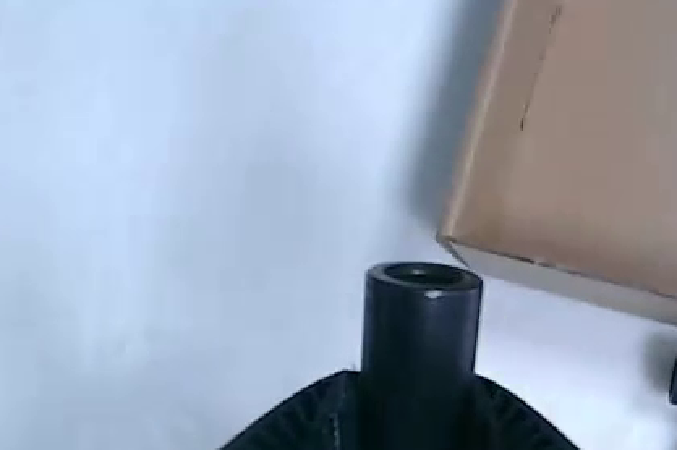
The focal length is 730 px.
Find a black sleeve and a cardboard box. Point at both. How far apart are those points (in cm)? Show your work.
Black sleeve: pixel (423, 342), depth ≈ 11.9 cm
Cardboard box: pixel (621, 285), depth ≈ 19.4 cm
Difference across the image ≈ 5.2 cm
Depth difference = 19.4 − 11.9 = 7.5 cm
Straight-line distance = √(difference across the image² + depth difference²) = √(5.2² + 7.5²) = 9.1 cm
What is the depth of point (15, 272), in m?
0.30
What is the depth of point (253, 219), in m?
0.28
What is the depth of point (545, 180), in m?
0.25
